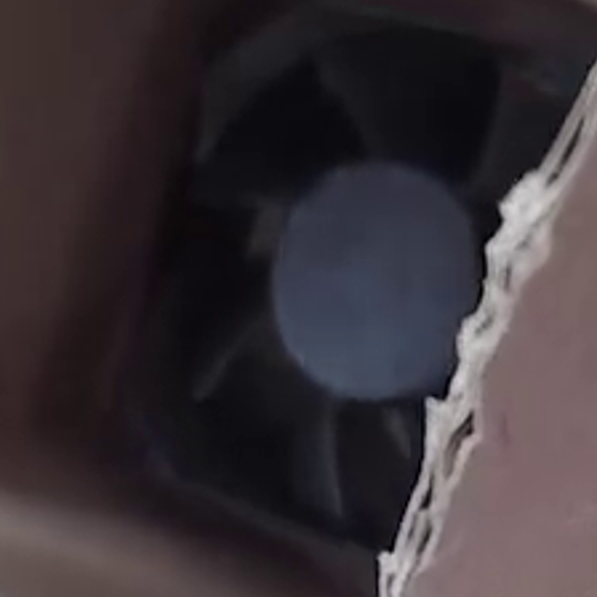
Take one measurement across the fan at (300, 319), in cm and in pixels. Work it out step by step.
True span ≈ 10.1 cm
Endpoints: (235, 495), (413, 21)
Span in pixels = √((413 - 235)² + (495 - 21)²) = 506 px
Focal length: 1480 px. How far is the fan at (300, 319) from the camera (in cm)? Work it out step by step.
Depth = focal length · true span / span in pixels = 1480 · 10.1 / 506 = 29.5 cm
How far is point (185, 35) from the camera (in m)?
0.27
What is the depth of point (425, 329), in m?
0.27
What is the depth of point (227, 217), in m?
0.29
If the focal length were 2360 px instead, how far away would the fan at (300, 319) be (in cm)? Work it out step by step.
Depth = focal length · true span / span in pixels = 2360 · 10.1 / 506 = 47.1 cm
